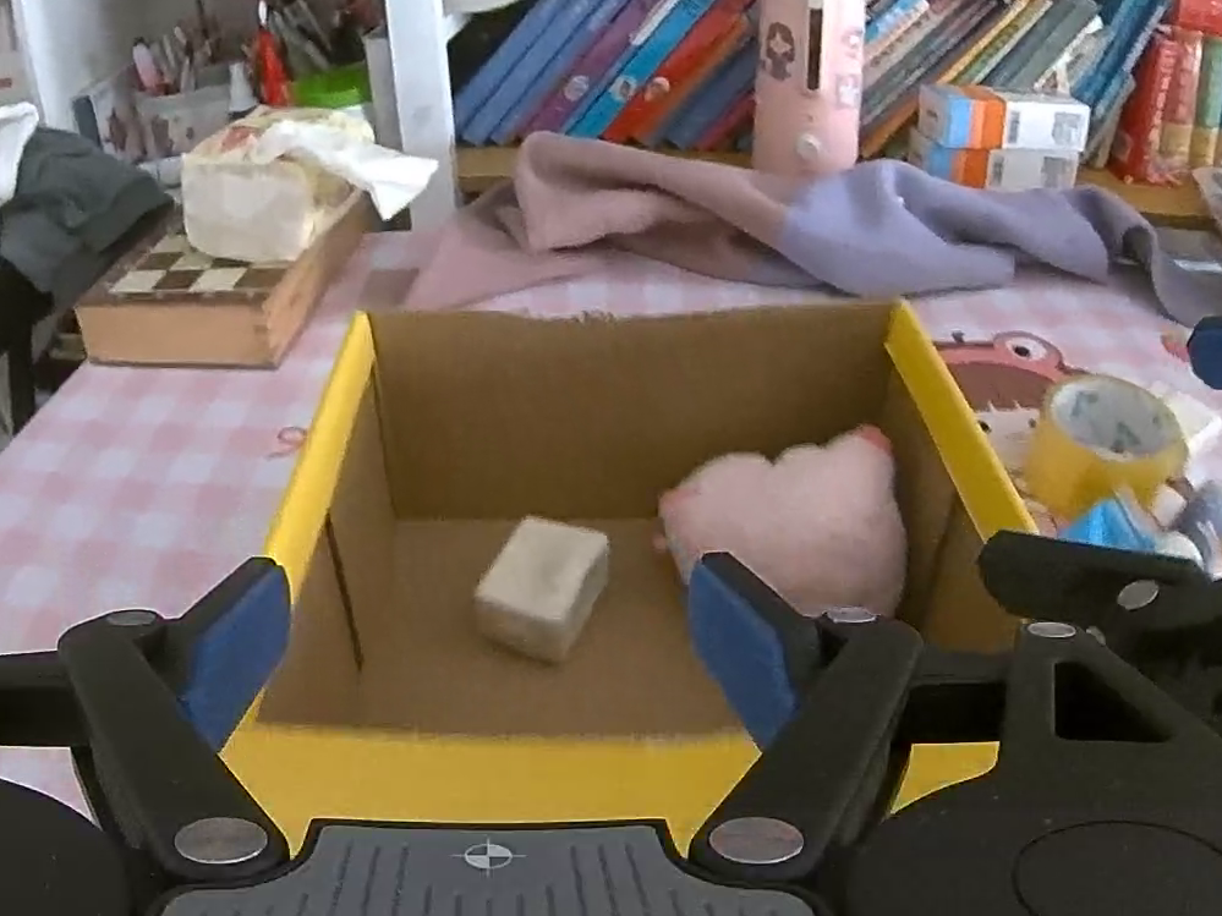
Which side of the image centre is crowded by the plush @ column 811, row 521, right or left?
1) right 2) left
1) right
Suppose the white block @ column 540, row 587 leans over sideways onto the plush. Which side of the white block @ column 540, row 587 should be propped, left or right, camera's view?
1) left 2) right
2) right
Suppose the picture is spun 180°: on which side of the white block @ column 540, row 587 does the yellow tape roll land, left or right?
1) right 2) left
2) left
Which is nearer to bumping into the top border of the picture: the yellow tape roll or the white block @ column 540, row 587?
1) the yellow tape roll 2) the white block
1) the yellow tape roll
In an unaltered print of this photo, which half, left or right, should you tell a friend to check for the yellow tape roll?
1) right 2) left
1) right
